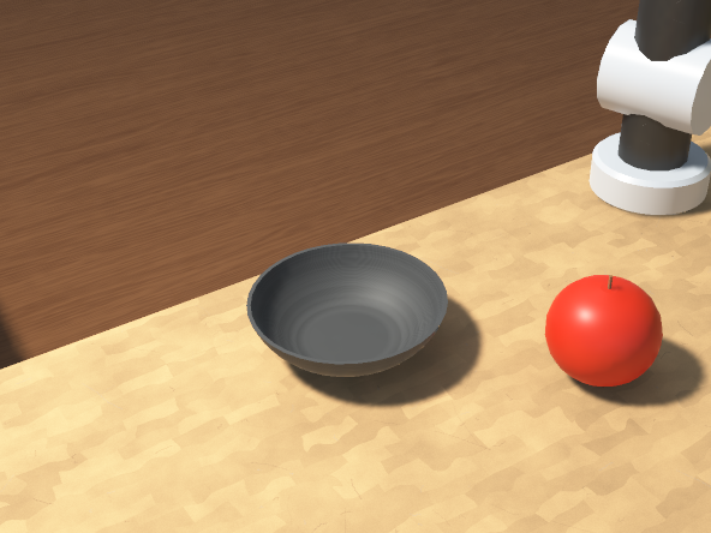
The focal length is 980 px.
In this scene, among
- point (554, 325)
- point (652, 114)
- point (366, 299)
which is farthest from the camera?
point (652, 114)

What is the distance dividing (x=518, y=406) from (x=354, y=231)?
1.812 metres

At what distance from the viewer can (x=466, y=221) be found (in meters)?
0.861

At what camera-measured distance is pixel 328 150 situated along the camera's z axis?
9.249 ft

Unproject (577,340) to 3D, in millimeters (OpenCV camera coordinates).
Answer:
(146, 49, 645)

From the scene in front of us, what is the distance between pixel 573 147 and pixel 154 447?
2323mm

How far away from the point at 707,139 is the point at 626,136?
0.161 meters

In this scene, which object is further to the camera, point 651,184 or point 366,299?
point 651,184

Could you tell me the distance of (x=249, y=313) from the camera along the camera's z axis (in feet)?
2.281

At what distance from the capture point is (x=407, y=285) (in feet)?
2.456

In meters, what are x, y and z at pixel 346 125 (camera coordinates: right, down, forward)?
(-0.027, -0.424, 2.946)

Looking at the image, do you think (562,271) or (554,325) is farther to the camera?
(562,271)

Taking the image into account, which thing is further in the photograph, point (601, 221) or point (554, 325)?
point (601, 221)

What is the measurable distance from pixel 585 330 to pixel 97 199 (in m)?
2.170

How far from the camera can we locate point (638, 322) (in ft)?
2.100

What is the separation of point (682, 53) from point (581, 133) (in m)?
2.115

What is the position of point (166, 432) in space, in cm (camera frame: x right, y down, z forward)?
(-12.7, 11.2, 65.7)

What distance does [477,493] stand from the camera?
23.82 inches

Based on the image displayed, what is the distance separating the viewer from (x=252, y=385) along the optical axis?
692mm

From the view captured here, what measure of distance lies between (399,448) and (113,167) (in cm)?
228.7

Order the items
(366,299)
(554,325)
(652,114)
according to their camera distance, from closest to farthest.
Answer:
(554,325)
(366,299)
(652,114)

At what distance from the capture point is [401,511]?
0.595 m

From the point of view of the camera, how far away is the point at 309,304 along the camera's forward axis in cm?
75.4
